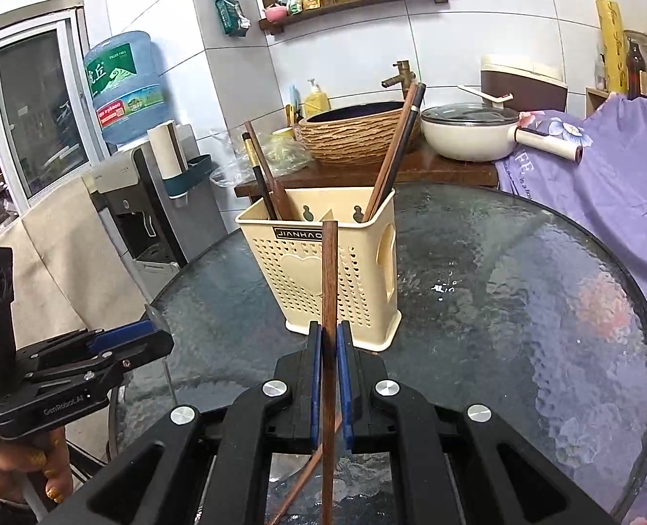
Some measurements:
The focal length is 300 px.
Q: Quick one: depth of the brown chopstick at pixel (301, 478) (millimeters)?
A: roughly 206 mm
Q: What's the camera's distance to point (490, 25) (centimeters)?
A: roughly 68.8 cm
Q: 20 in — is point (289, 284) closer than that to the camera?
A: yes
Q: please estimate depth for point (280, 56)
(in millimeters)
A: roughly 1034 mm
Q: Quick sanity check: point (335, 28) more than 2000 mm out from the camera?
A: no
